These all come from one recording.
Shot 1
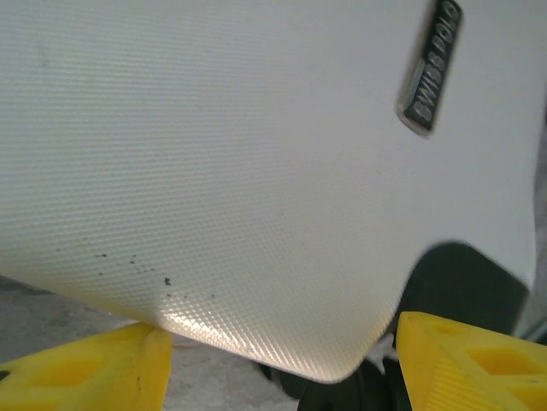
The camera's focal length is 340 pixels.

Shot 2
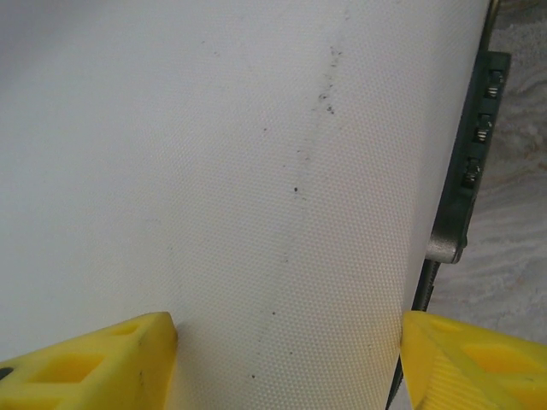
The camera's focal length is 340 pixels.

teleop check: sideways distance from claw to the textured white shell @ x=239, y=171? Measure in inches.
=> The TCP must translate sideways to align with the textured white shell @ x=239, y=171, by 0.5 inches to the left.
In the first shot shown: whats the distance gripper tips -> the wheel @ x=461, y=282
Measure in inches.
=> Measured at the fingertips, my distance to the wheel @ x=461, y=282 is 3.5 inches.
